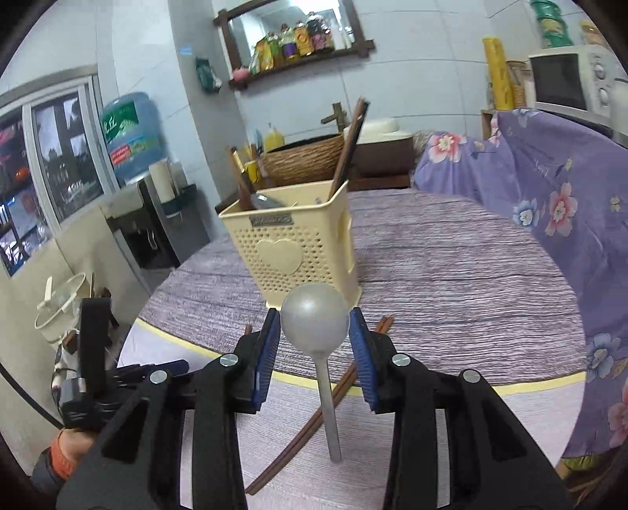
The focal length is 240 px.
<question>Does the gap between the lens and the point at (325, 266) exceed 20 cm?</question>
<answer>Yes</answer>
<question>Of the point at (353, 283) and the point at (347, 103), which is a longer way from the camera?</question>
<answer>The point at (347, 103)</answer>
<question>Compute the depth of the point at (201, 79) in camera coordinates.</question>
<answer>About 80.3 cm</answer>
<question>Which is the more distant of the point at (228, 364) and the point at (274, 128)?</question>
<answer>The point at (274, 128)</answer>
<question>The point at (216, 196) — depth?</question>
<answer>About 101.8 cm</answer>
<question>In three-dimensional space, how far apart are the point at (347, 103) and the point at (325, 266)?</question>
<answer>About 109.1 cm</answer>
